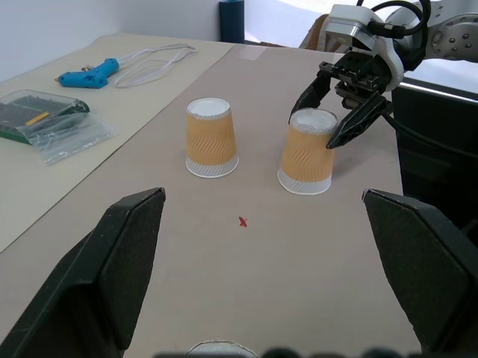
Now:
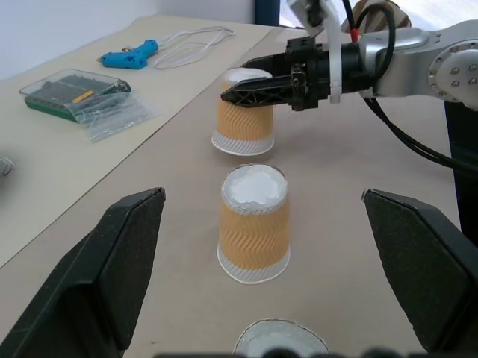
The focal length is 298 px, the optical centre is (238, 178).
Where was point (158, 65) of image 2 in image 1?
[119, 83]
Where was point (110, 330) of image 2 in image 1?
on the gripper
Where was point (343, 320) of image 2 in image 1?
[300, 333]
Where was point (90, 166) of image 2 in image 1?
[44, 190]
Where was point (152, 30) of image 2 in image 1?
[114, 48]
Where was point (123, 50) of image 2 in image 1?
[83, 69]
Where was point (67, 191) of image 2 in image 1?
[18, 218]
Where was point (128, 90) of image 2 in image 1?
[87, 110]
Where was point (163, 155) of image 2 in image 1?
[121, 175]
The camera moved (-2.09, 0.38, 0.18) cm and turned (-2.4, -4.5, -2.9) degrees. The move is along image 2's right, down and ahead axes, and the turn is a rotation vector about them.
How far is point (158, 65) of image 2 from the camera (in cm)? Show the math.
Match in image 1: (119, 83)
Lens distortion: small
Without the rotation = (119, 83) rotated by (2.4, 4.5, 2.9) degrees = (149, 67)
Shift in x = 149 − 158 = -9 px, too small to triangulate
Depth by eye ≈ 61.4 cm
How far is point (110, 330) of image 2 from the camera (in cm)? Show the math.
Match in image 1: it moves with the camera, so can't triangulate
Depth by eye ≈ 6.5 cm
